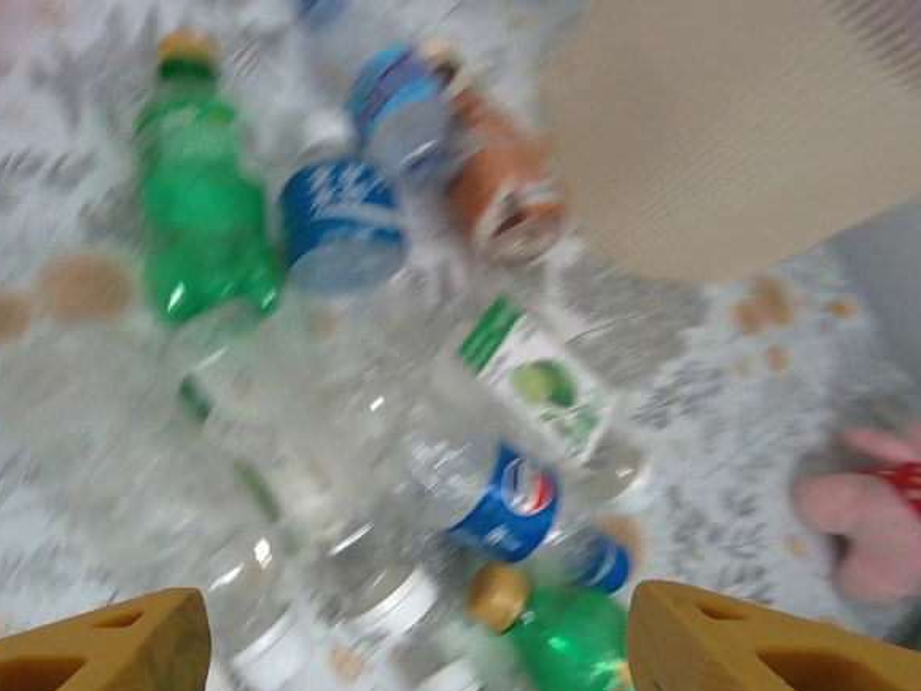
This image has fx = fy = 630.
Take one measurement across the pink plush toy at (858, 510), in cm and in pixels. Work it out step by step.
True size ≈ 12.3 cm
Edge pixels: (858, 430), (858, 597)
Size in pixels = 597 - 430 = 167 px
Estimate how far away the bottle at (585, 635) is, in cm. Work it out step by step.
True size ≈ 5.5 cm
Edge pixels: (536, 685), (616, 605)
Size in pixels = √((616 - 536)² + (685 - 605)²) = 113 px
Distance = focal length · true size / size in pixels = 630 · 5.5 / 113 = 30.7 cm
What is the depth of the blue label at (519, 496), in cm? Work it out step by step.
True size ≈ 4.8 cm
Edge pixels: (486, 552), (538, 466)
Size in pixels = √((538 - 486)² + (552 - 466)²) = 100 px
Distance = focal length · true size / size in pixels = 630 · 4.8 / 100 = 30.2 cm
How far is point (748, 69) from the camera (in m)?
0.313
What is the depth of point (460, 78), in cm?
39.9
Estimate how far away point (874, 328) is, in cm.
56.7
